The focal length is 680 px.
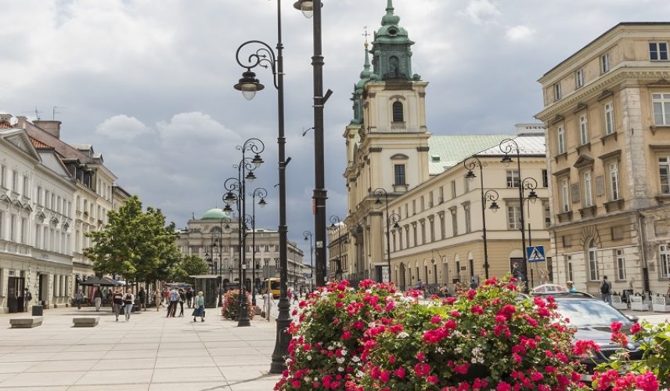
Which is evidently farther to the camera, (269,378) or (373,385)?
(269,378)

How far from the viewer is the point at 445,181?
68.6 meters

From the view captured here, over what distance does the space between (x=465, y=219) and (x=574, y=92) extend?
22117mm

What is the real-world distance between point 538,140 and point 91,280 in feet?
139

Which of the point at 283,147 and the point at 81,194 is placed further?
the point at 81,194

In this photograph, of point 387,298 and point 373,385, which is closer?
point 373,385

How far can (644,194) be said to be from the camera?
37634mm

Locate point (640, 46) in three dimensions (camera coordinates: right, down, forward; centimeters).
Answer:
(1703, -831, 3919)

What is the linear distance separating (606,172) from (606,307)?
29.3 metres

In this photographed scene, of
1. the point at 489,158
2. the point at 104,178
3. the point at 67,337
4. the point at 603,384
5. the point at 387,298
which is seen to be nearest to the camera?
the point at 603,384

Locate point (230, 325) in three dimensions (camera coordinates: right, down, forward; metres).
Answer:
(-4.87, 6.05, 31.07)

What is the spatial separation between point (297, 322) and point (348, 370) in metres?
1.02

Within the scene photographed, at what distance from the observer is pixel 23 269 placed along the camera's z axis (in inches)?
1864

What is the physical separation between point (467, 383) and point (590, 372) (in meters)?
7.50

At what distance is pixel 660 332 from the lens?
323 centimetres

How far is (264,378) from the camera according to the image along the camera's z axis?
12.2 meters

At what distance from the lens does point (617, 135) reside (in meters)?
39.4

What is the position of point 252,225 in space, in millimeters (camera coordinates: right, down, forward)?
(-5459, 1963, 44234)

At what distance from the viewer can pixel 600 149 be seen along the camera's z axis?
41.1 metres

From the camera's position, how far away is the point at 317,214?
1096 centimetres

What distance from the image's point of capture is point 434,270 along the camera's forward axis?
74384mm

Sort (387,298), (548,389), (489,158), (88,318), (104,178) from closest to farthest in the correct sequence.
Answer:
(548,389) < (387,298) < (88,318) < (489,158) < (104,178)

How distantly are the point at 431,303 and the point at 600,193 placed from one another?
3908 cm
